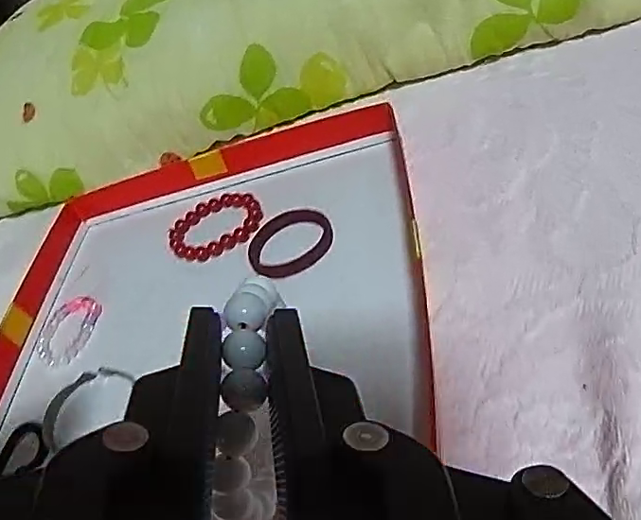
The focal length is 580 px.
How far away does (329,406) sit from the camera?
96 millimetres

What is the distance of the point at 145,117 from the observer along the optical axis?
0.453 metres

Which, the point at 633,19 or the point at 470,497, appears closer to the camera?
the point at 470,497

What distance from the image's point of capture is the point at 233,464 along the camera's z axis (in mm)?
120

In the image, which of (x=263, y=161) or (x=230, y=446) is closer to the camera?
(x=230, y=446)

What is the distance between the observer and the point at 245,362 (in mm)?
127

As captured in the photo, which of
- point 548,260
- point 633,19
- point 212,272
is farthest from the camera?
point 633,19

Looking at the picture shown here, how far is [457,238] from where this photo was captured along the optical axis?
1.041 ft

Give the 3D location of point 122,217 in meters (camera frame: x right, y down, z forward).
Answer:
(-0.153, -0.031, 0.433)

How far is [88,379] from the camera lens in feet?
1.056

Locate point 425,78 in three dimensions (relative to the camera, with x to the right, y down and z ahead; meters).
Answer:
(0.086, -0.141, 0.440)

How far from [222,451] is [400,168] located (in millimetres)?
269

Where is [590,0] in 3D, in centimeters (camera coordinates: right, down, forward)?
(21.2, -18.5, 37.5)

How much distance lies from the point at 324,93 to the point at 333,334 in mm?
218

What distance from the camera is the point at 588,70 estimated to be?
1.232 ft

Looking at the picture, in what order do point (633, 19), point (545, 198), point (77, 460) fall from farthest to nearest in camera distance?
1. point (633, 19)
2. point (545, 198)
3. point (77, 460)

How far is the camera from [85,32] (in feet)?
1.569

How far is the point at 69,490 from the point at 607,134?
350mm

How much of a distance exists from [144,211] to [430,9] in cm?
26.5

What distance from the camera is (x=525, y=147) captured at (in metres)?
0.347

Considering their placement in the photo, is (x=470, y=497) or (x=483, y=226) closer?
(x=470, y=497)

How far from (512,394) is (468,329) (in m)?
0.043

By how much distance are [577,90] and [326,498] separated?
14.52 inches
